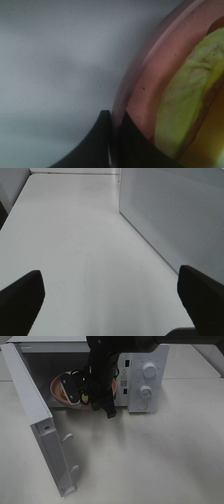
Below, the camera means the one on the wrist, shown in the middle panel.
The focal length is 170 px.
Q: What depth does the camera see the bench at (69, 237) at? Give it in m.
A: 0.470
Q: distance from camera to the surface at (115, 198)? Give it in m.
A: 0.591
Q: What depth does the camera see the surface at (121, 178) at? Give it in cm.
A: 46.9
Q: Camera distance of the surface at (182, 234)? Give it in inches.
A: 13.5
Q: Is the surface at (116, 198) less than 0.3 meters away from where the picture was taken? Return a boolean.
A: False
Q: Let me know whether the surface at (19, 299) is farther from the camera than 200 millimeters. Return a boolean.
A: False
